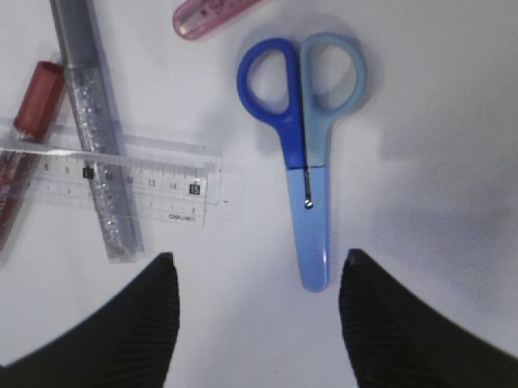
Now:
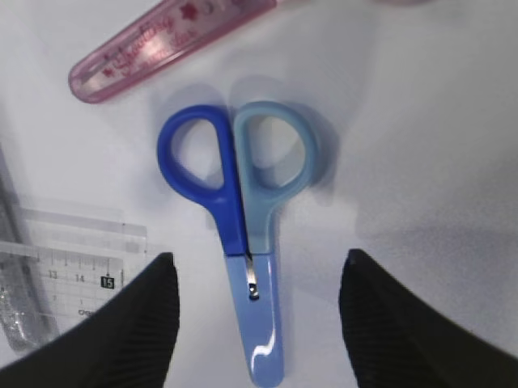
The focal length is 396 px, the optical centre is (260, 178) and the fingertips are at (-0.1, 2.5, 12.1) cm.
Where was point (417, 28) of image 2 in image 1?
out of view
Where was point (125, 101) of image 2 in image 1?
[214, 38]
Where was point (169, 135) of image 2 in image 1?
[248, 65]
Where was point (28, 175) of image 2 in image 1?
[131, 105]
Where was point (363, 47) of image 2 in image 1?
out of view
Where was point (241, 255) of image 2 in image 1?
[300, 168]
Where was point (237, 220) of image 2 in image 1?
[298, 137]
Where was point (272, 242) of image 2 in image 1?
[326, 157]
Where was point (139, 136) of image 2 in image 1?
[223, 66]
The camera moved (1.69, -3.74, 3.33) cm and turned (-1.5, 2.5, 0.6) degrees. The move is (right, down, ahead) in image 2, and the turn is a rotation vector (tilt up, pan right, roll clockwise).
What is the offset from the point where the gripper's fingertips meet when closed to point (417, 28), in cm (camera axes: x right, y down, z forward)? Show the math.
In image 1: out of view, so can't triangulate
Depth by eye ≈ 11.5 cm
Right of the camera = (x - centre x) × depth / focal length = (417 - 260) × 11.5 / 396 = 4.6 cm
Down from the camera = (y - centre y) × depth / focal length = (28 - 178) × 11.5 / 396 = -4.4 cm
Offset = (right, down, depth) - fingertips = (4.6, -4.4, 11.5) - (-0.1, 2.5, 12.1) = (4.7, -6.9, -0.6) cm
Between the fingers? no
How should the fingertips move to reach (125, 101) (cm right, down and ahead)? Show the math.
In image 1: (214, 38)
Lens distortion: small
Corrected for the turn = (214, 38) rotated by (1.5, -2.5, -0.6) degrees = (194, 26)
Disparity in y = 26 - 101 = -75 px
Pixels from centre = 26 - 178 = -152 px
Depth = (focal length × move down - pixels from centre × move ahead) / disparity = (396 × (-3.74) - (-152) × 3.33) / (-75) = (-1481.04 - (-506.16)) / (-75) = -974.88 / (-75) = 13.0 cm
Right of the camera = (x - centre x) × depth / focal length = (125 - 260) × 13.0 / 396 = -4.4 cm
Down from the camera = (y - centre y) × depth / focal length = (101 - 178) × 13.0 / 396 = -2.5 cm
Offset = (right, down, depth) - fingertips = (-4.4, -2.5, 13.0) - (-0.1, 2.5, 12.1) = (-4.3, -5.0, 0.9) cm
Between the fingers? no
